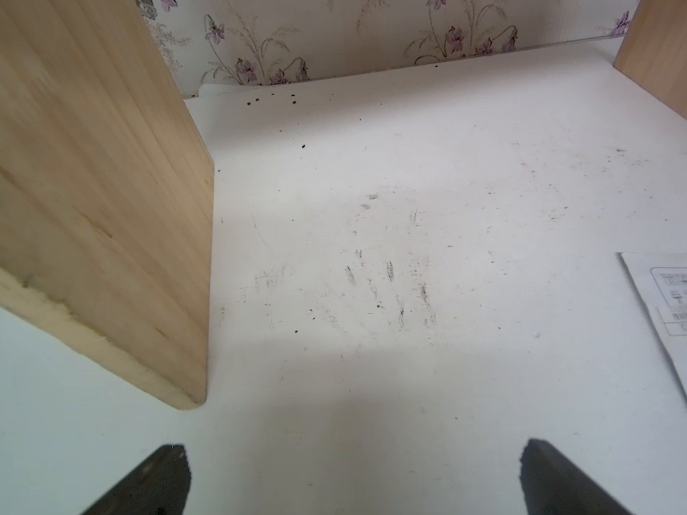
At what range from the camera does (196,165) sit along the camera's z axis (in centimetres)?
25.9

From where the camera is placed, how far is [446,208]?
24.1cm

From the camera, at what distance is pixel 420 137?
0.290 meters

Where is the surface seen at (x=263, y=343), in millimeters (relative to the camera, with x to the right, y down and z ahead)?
(-46, 46, 202)

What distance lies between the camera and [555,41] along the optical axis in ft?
1.224

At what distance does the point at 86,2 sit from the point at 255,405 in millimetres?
194

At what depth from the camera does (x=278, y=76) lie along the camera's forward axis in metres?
0.400

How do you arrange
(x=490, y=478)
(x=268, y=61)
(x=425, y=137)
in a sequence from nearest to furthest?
(x=490, y=478), (x=425, y=137), (x=268, y=61)

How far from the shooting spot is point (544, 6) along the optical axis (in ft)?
1.149

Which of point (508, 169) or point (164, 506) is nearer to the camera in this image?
point (164, 506)

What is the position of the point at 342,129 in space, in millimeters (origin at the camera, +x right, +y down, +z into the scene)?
(0, -107, 311)

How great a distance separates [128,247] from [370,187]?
0.165 meters

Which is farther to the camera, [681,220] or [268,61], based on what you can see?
[268,61]

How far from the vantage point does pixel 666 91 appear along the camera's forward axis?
10.55 inches

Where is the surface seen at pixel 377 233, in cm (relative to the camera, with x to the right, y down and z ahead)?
(2.3, -1.5, 23.7)

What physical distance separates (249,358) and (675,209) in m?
0.276

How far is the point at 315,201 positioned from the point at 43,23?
0.538 ft

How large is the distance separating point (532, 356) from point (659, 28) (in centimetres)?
27.4

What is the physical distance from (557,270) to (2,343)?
34.6 centimetres

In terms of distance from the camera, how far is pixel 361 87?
1.140 ft

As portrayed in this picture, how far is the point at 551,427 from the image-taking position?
156mm

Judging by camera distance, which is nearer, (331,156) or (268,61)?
(331,156)

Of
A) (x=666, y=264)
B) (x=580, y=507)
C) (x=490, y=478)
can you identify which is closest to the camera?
(x=580, y=507)
